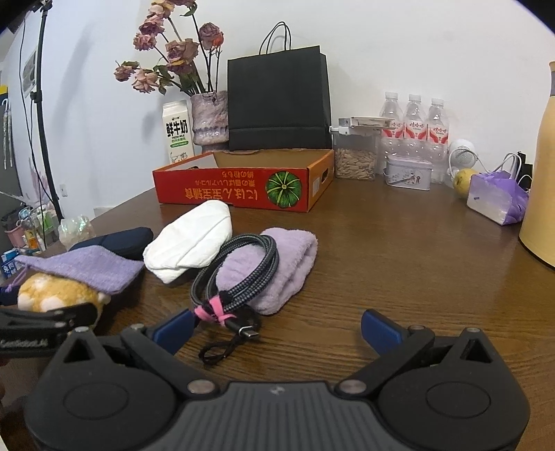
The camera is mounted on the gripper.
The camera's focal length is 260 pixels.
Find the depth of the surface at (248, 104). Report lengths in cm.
57.3 centimetres.
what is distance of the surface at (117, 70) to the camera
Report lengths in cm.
51.2 centimetres.
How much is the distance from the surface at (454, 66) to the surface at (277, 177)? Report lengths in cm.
59.3 centimetres.
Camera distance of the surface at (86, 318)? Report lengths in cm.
15.9 centimetres.
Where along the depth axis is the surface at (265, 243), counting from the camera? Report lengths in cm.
21.8 centimetres.
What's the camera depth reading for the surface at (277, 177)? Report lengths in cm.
38.4 centimetres.
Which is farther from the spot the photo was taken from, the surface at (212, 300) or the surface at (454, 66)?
The surface at (454, 66).
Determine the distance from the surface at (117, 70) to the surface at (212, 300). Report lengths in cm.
78.9 centimetres.
